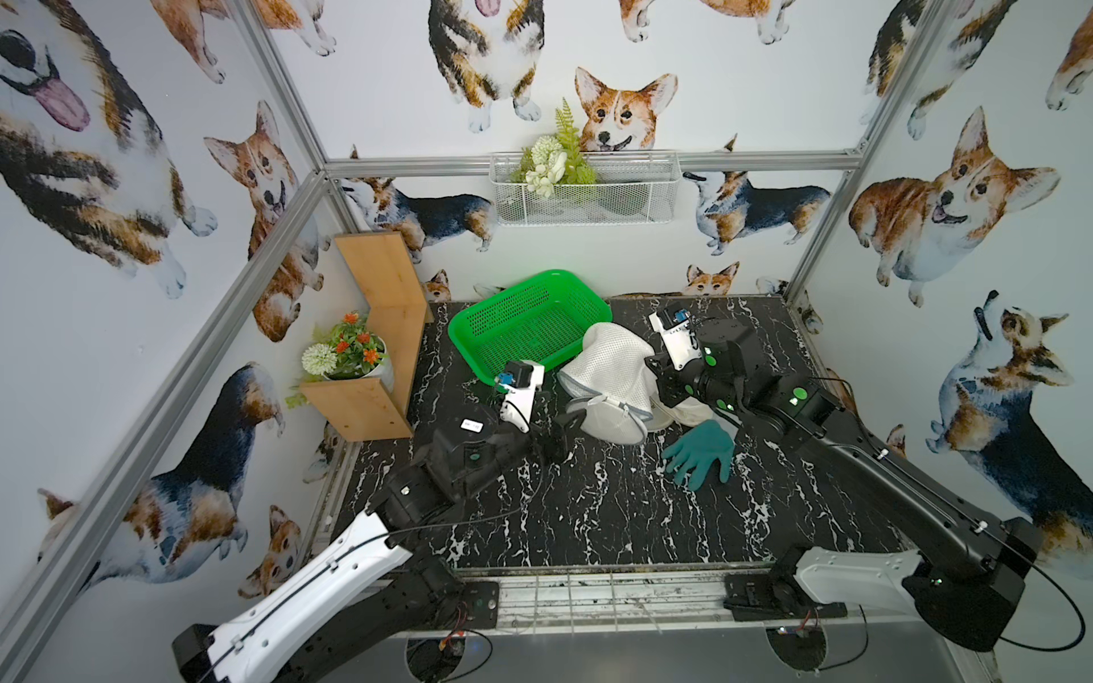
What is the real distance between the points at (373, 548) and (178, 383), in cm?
37.2
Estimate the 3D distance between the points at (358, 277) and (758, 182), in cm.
100.7
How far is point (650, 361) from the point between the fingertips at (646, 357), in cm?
2.5
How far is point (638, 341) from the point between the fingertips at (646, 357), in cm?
3.6
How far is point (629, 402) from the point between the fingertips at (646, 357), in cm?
8.4
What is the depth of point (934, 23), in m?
0.75
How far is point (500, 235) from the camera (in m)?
1.12
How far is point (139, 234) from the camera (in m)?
0.54
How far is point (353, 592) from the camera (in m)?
0.45
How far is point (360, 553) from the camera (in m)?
0.45
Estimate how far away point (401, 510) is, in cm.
47.2
